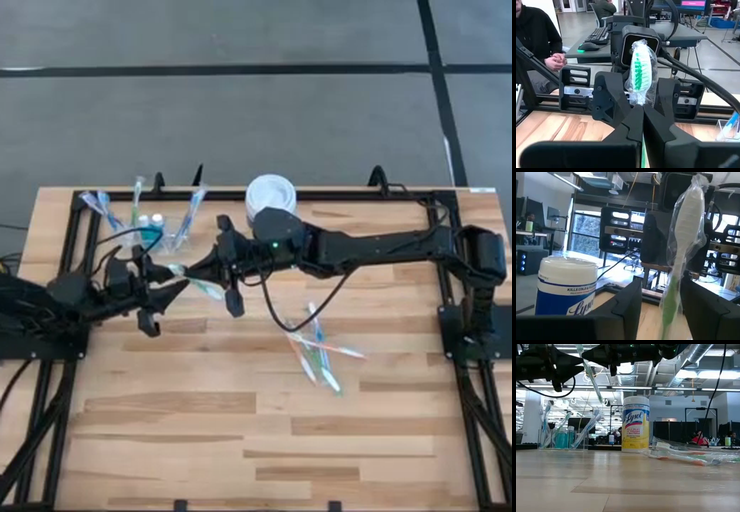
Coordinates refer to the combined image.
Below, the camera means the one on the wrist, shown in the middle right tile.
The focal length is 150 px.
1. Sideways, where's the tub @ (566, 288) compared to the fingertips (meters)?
Should be 0.16 meters left.
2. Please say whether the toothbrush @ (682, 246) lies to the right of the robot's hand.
Yes.
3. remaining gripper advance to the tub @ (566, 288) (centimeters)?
The tub @ (566, 288) is 13 centimeters ahead.
